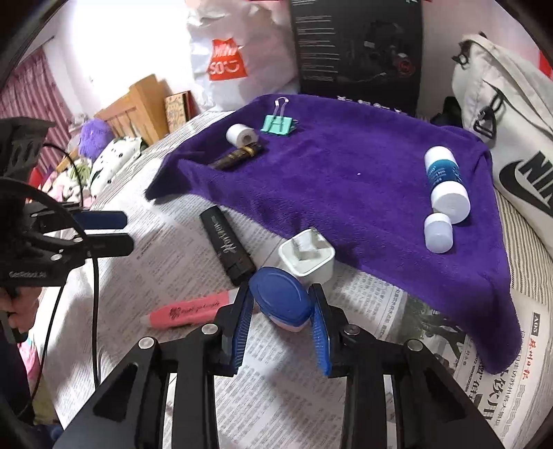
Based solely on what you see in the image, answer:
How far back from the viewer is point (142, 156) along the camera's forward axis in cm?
32.9

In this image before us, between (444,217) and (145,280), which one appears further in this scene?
(145,280)

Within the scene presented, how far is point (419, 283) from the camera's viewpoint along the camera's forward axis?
0.108 m

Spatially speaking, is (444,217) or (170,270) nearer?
(444,217)

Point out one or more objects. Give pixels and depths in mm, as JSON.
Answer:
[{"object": "blue-lidded jar", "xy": [279, 299], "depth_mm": 99}, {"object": "pink highlighter", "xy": [188, 309], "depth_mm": 124}, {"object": "white charger plug", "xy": [307, 257], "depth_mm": 120}]

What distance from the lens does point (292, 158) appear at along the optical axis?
0.722 ft

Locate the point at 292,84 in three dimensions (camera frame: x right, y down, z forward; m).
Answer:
(0.020, -0.283, 0.326)

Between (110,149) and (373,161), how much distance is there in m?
1.576

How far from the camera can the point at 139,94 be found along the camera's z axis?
53.5 cm

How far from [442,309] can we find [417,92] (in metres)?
0.298

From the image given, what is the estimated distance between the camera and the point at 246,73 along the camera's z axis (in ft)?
0.903

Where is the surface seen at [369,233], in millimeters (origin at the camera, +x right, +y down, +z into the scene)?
(49, -1, 112)

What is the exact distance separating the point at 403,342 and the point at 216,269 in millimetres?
141

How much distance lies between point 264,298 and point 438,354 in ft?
0.385

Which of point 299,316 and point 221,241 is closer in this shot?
point 299,316

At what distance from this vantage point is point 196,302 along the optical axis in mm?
128

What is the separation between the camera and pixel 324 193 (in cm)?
18.1

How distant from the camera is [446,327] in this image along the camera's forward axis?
100 mm
